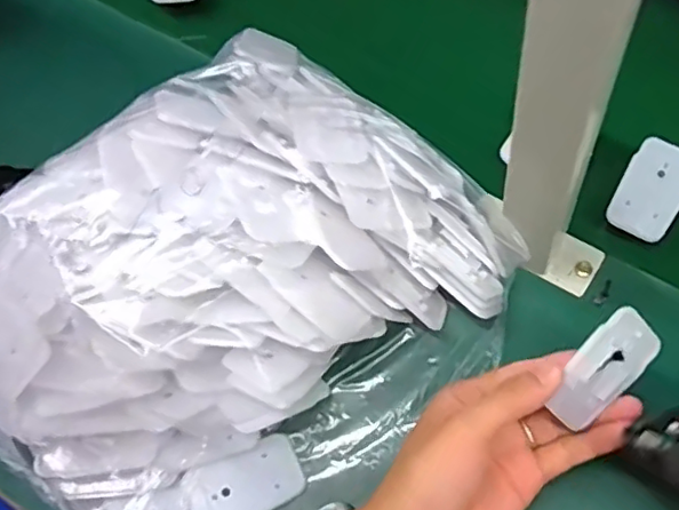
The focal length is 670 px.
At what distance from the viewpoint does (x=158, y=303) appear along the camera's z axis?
0.382 metres

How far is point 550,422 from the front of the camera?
0.371 meters

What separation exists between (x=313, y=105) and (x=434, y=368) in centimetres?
18.5

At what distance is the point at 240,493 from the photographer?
414 millimetres

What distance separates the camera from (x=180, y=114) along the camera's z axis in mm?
440

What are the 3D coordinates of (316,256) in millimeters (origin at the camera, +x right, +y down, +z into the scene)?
(-13, 1, 412)

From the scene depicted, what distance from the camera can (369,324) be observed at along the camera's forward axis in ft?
1.363

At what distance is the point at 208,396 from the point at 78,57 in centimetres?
37.0

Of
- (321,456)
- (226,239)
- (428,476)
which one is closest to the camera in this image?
(428,476)

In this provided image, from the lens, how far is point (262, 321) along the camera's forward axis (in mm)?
409

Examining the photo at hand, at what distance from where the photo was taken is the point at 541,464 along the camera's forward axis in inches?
14.29

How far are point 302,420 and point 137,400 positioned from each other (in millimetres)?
101

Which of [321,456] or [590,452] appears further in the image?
[321,456]

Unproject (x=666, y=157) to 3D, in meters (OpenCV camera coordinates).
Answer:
(0.228, -0.068, 0.443)

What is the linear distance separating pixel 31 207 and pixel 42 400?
11.2 cm

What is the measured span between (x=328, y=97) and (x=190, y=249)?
13.5 centimetres

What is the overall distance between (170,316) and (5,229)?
0.382 feet

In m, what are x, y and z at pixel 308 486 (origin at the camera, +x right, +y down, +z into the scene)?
(-0.018, 0.145, 0.420)

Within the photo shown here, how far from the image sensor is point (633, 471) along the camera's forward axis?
15.22 inches

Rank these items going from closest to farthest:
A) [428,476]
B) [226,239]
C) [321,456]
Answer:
[428,476] → [226,239] → [321,456]

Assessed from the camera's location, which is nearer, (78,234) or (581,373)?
(581,373)

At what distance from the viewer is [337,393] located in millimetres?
439
